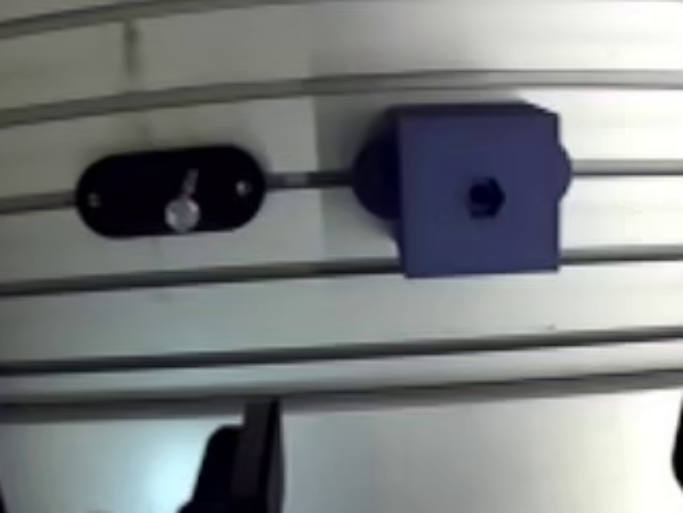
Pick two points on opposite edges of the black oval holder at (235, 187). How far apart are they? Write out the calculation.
True size ~ 10.8 cm
Edges: (73, 199), (268, 184)
Size in the image = sqrt((268 - 73)**2 + (199 - 184)**2) = 196 px
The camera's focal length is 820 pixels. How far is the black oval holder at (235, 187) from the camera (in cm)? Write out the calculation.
Depth = focal length * true size / size in the image = 820 * 10.8 / 196 = 45.2 cm
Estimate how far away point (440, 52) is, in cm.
41.3
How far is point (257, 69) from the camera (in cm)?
41.6
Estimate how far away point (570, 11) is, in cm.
40.4
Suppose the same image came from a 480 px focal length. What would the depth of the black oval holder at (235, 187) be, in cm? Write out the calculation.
Depth = focal length * true size / size in the image = 480 * 10.8 / 196 = 26.4 cm
